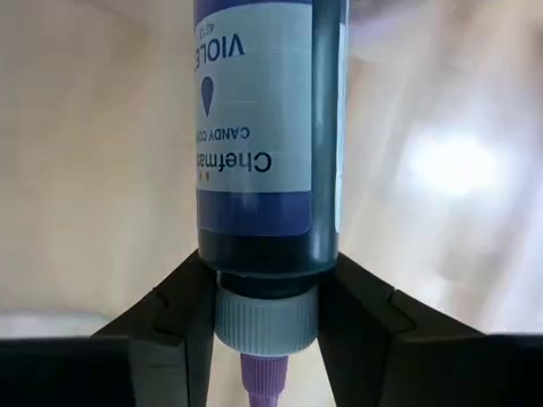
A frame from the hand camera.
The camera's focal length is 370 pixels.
Q1. the depth at the bottle at (265,126)?
(A) 11 centimeters
(B) 7 centimeters
(C) 17 centimeters
A1. B

Q2. Please report the distance between the lens and the surface at (382,352).
(A) 6 centimeters
(B) 13 centimeters
A2. A

Q3. Please report the distance between the lens and the surface at (118,232).
(A) 32 centimeters
(B) 15 centimeters
A3. B

Q4. Who's closer to the camera, the surface at (375,266) or the surface at (122,182)?
(A) the surface at (375,266)
(B) the surface at (122,182)
A4. B

Q5. Is the camera more than 10 centimeters away from the surface at (407,214)?
(A) Yes
(B) No
A5. A

Q6. What's the distance to the surface at (360,167) from the camera position?
(A) 34 centimeters
(B) 20 centimeters
(C) 11 centimeters
A6. B

Q7. If I drew a straight line from the surface at (118,232) to the bottle at (265,126), how long would it be?
(A) 3 centimeters
(B) 6 centimeters
(C) 21 centimeters
(D) 11 centimeters
A7. D

Q8. Range to the surface at (243,390)?
(A) 11 centimeters
(B) 5 centimeters
(C) 21 centimeters
(D) 42 centimeters
A8. C

